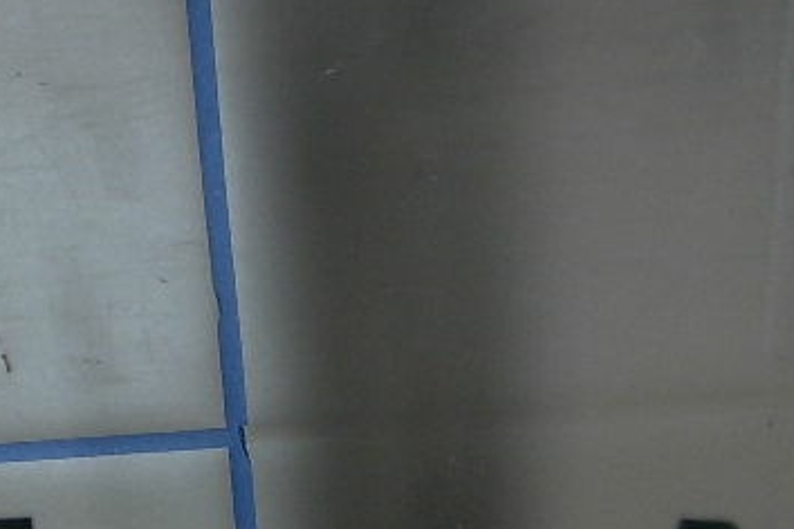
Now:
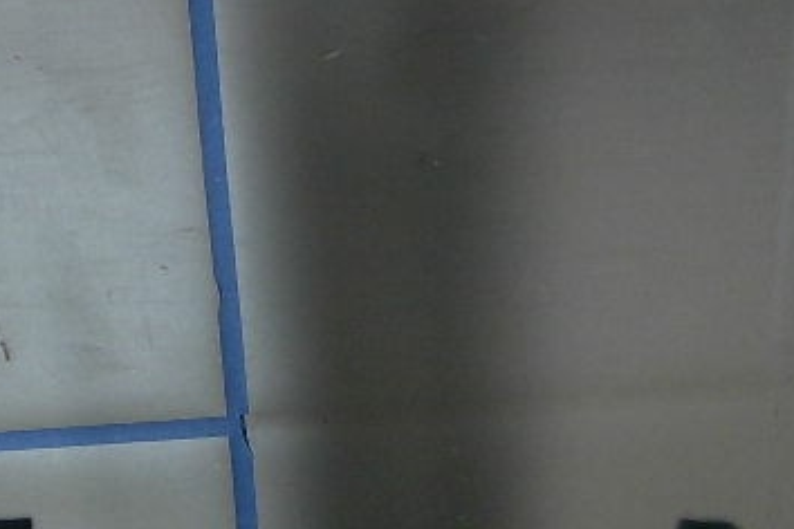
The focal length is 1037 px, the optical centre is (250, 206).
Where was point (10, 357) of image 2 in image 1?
[11, 369]
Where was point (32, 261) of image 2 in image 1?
[34, 274]
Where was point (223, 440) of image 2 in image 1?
[222, 451]
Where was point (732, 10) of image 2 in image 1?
[724, 26]
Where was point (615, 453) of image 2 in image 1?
[611, 464]
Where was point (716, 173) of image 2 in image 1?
[709, 187]
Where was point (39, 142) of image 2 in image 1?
[40, 157]
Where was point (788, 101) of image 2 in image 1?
[780, 117]
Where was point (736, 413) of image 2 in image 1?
[730, 424]
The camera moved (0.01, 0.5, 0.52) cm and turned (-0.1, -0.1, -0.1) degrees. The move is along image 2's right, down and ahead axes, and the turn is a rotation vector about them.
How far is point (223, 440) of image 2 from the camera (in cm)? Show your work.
In image 1: (222, 451)
Lens distortion: small
Corrected for the turn = (222, 451) rotated by (0.1, 0.1, 0.1) degrees = (223, 449)
Parallax in y = 449 − 440 = 9 px, too small to triangulate
Depth by eye ≈ 47.1 cm
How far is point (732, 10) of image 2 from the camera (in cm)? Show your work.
In image 1: (724, 26)
Lens distortion: small
Corrected for the turn = (724, 26) rotated by (0.1, 0.1, 0.1) degrees = (727, 25)
Parallax in y = 25 − 10 = 15 px
Pixels from centre = 25 − 206 = -181 px
Depth = (focal length × move down − pixels from centre × move ahead) / parallax = (1037 × 0.5 − (-181) × 0.52) / 15 = (518.5 − (-94.12)) / 15 = 612.62 / 15 = 40.8 cm
